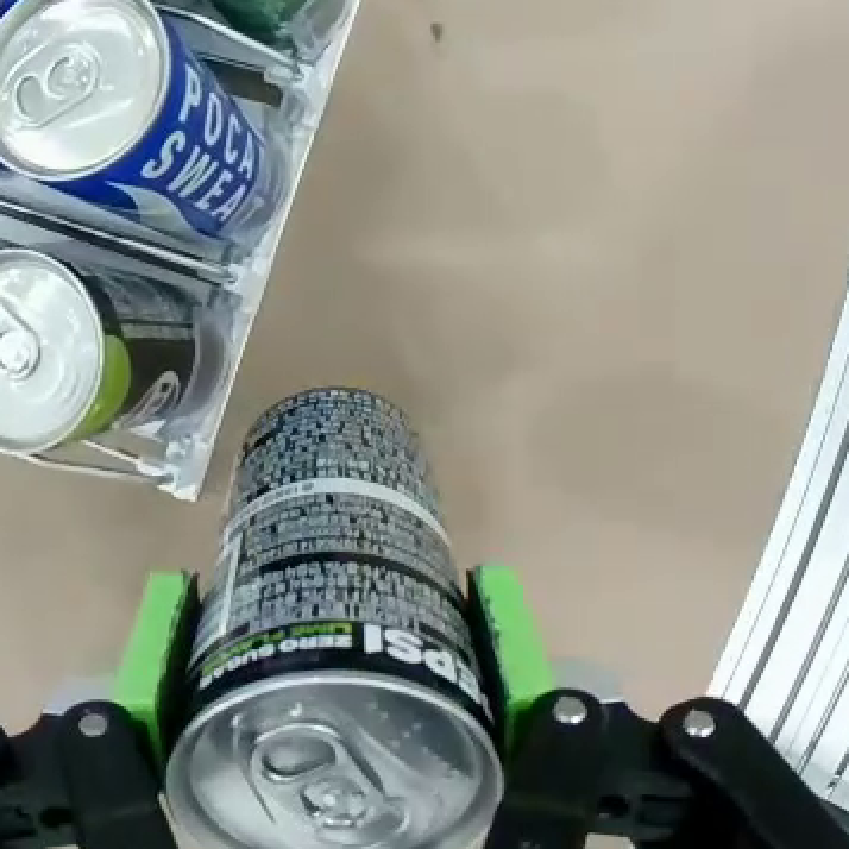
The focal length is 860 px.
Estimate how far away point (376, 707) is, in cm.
10.5
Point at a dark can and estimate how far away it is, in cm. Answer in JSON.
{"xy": [336, 752], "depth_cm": 10.8}
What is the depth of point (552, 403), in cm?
31.4
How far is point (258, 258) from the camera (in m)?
0.324
